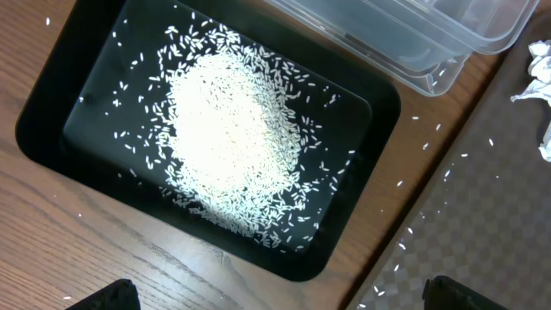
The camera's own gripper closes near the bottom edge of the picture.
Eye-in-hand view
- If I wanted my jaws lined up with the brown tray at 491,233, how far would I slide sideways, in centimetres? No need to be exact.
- Right: 21 cm
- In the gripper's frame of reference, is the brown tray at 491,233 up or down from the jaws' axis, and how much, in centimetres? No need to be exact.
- Down: 12 cm
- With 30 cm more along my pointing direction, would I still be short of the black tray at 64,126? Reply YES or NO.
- NO
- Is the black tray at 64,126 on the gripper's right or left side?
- Left
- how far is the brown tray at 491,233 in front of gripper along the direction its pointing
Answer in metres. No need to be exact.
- 0.19 m
